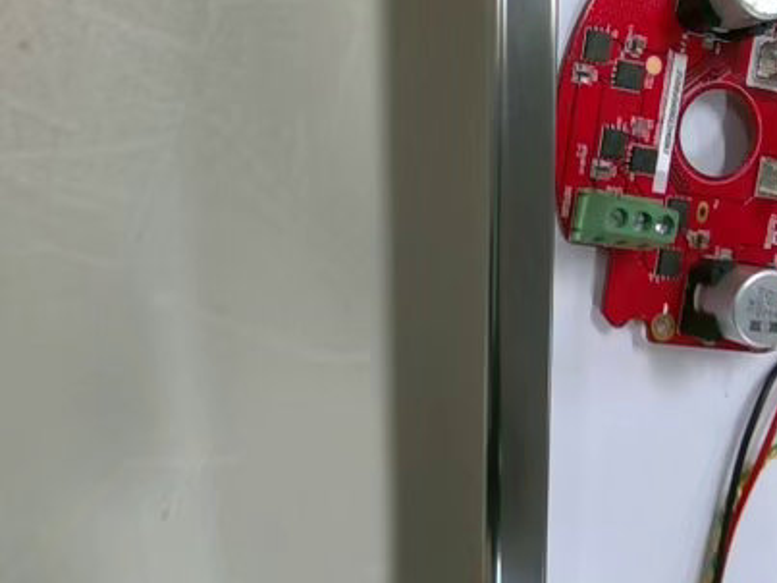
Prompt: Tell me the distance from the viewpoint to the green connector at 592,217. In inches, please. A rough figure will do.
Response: Close to 6 in.

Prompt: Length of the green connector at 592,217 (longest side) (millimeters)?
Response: Estimated 19 mm.

